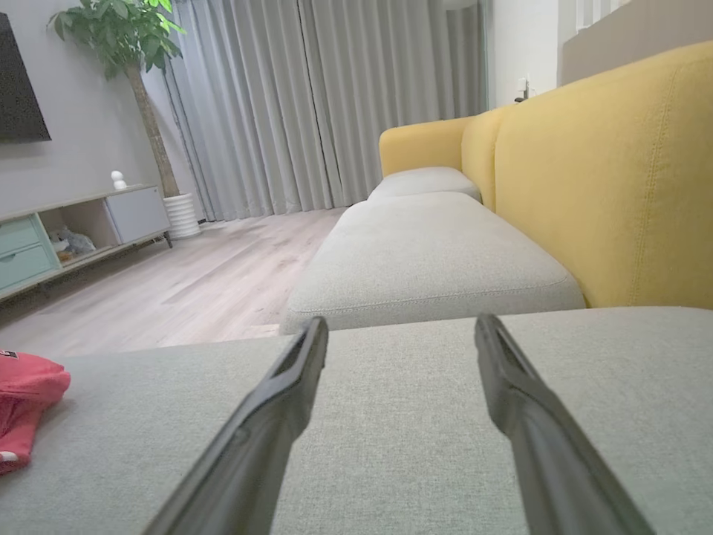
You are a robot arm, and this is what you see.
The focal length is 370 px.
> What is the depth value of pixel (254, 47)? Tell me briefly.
From where the picture was taken, pixel (254, 47) is about 3507 millimetres away.
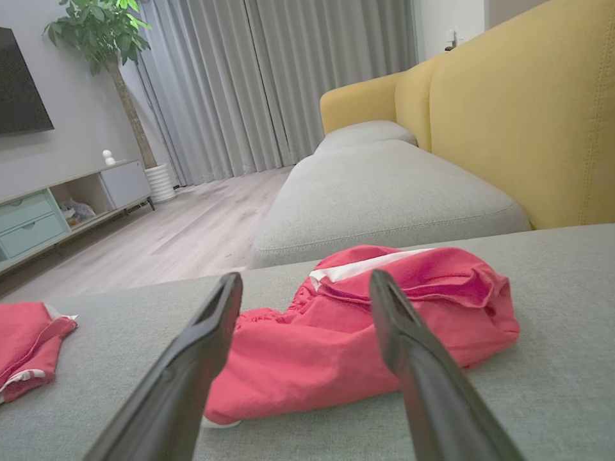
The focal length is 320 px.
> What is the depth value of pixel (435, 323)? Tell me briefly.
From where the picture was taken, pixel (435, 323) is about 211 millimetres away.
